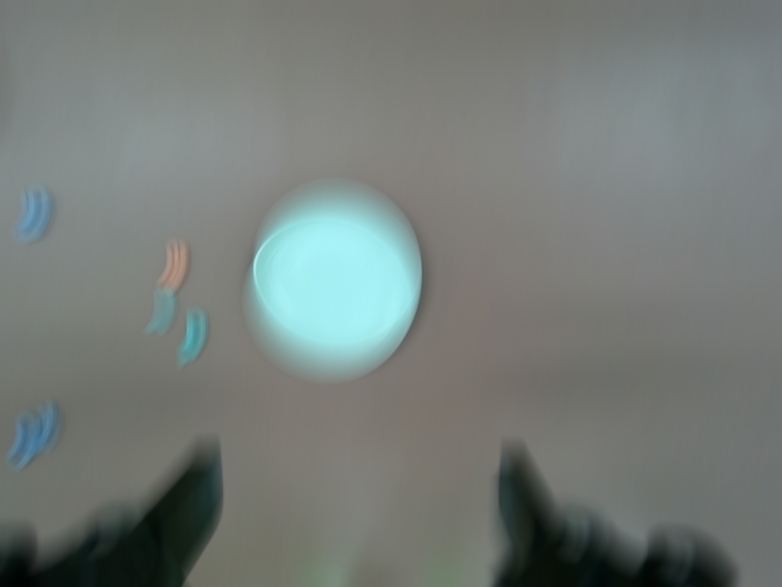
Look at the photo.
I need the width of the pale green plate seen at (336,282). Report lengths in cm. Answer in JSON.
{"estimate_cm": 20}

